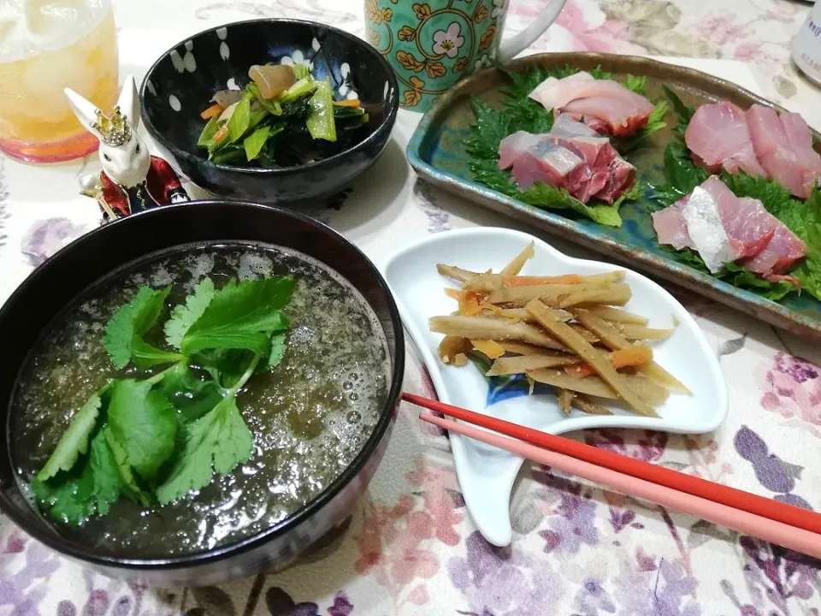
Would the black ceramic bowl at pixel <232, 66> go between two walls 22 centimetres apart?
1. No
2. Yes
2
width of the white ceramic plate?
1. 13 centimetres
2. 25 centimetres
1
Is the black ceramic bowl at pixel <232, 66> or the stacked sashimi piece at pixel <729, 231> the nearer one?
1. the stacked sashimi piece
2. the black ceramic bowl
1
